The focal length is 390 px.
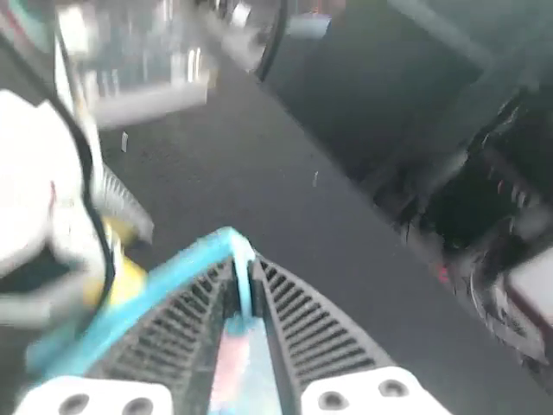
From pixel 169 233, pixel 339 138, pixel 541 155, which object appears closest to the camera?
pixel 169 233

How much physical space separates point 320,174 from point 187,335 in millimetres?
436

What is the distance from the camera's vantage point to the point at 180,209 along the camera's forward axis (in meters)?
0.40

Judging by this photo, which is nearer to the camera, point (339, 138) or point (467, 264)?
point (339, 138)

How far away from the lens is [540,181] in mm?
1249

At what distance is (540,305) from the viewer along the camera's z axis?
1.60 meters

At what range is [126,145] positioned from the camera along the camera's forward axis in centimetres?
42.0

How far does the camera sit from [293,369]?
3.35 inches

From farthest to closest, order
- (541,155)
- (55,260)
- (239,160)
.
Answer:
(541,155), (239,160), (55,260)

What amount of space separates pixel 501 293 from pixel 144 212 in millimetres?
1661

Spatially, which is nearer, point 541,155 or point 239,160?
point 239,160

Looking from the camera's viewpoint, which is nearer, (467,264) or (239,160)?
(239,160)

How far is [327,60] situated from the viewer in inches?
27.57

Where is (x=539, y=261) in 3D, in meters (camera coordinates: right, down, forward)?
(1.044, 0.229, 1.529)

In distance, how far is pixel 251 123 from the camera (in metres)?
0.52

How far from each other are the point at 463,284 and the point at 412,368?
51.76 inches

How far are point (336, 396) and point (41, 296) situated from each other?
137 millimetres

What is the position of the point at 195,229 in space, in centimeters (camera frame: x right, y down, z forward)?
(-7.5, 2.7, 39.4)

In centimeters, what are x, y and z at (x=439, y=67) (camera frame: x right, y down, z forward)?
(24.5, -19.7, 57.4)

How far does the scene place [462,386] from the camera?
405 mm

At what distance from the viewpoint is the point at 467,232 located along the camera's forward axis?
1524mm

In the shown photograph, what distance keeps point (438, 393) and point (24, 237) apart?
39.4 centimetres

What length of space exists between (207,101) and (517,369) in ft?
1.61
